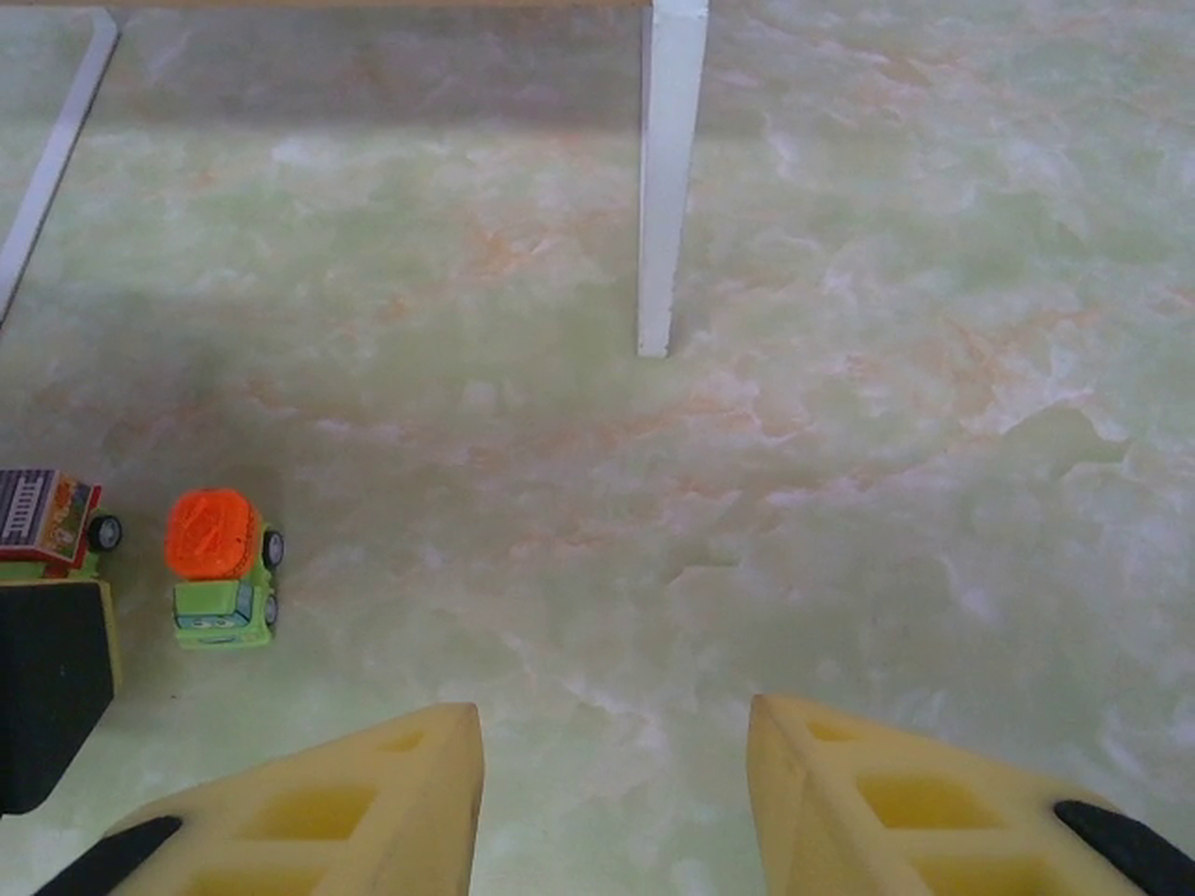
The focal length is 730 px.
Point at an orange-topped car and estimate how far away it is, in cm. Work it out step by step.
Position in the image: (221, 546)
Opposite edges: (224, 490), (224, 646)
Size in pixels = 646 - 490 = 156 px
True size ≈ 5.4 cm
Depth = focal length * true size / size in pixels = 730 * 5.4 / 156 = 25.3 cm
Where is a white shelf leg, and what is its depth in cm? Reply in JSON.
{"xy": [47, 176], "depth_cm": 33.6}
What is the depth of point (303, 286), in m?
0.312
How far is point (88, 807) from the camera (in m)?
0.233
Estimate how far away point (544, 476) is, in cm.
27.7
